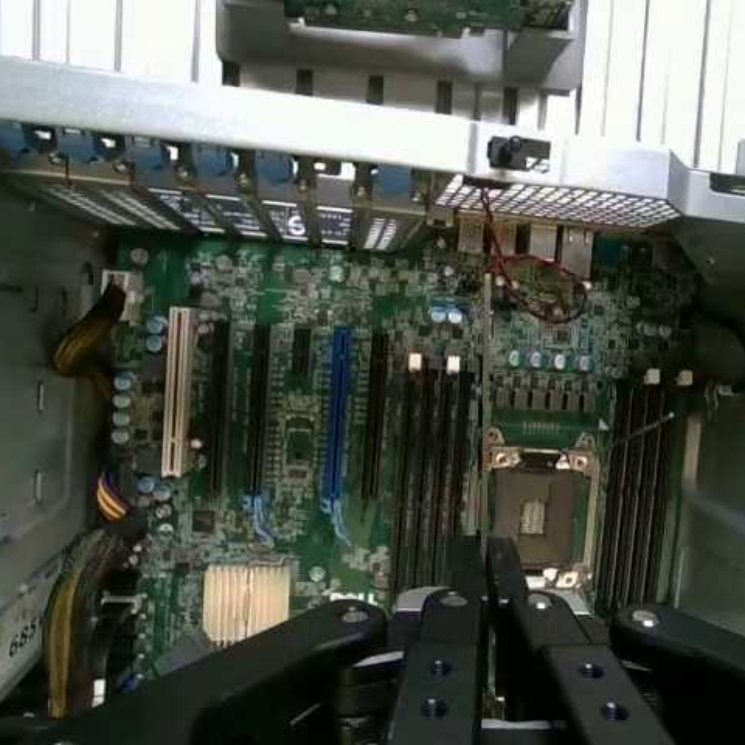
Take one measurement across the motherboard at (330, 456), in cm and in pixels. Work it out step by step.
Real span ~ 31.2 cm
Endpoints: (107, 456), (666, 456)
Span in pixels = 666 - 107 = 559 px
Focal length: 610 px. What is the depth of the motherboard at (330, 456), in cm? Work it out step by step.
Distance from the camera = focal length * real span / span in pixels = 610 * 31.2 / 559 = 34.0 cm
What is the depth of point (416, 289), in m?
0.335
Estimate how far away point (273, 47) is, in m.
0.327
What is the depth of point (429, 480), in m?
0.340
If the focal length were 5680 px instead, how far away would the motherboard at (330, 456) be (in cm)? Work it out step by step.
Distance from the camera = focal length * real span / span in pixels = 5680 * 31.2 / 559 = 317.0 cm
